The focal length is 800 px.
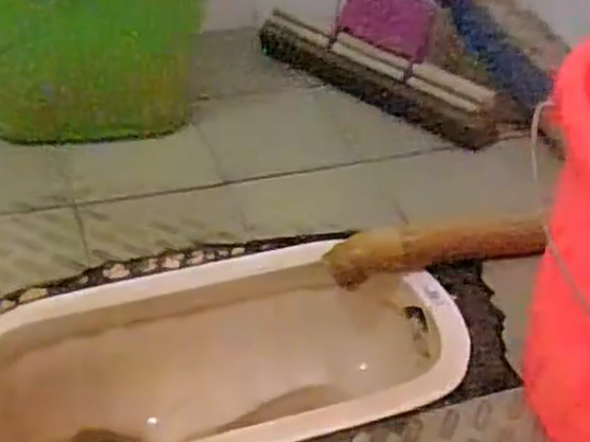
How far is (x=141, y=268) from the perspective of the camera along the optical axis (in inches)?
36.58

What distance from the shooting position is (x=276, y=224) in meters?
1.011

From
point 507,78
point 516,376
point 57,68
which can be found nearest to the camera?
point 516,376

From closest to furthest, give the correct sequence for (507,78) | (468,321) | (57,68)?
(468,321) < (57,68) < (507,78)

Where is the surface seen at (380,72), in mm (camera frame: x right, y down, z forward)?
(125, -218, 1201)

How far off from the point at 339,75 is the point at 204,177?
0.278m

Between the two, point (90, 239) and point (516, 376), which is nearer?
point (516, 376)

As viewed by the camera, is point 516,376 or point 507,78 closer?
point 516,376

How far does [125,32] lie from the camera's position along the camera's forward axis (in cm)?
107.9

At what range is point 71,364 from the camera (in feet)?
2.999

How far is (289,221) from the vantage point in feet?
3.342

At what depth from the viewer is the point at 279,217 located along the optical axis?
1023 millimetres

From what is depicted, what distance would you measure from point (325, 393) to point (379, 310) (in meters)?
0.129

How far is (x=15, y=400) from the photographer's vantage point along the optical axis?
88.5 cm

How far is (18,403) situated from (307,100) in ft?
1.928

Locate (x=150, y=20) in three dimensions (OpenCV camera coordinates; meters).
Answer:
(-0.195, -0.269, 1.081)

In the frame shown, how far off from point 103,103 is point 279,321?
391mm

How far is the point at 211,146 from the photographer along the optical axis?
112.3 cm

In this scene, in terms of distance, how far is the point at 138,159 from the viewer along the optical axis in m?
1.102

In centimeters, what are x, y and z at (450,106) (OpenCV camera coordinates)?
(21.5, -15.8, 113.4)

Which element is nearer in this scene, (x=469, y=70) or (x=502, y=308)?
(x=502, y=308)

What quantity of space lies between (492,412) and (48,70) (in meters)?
0.704

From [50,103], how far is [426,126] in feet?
1.679
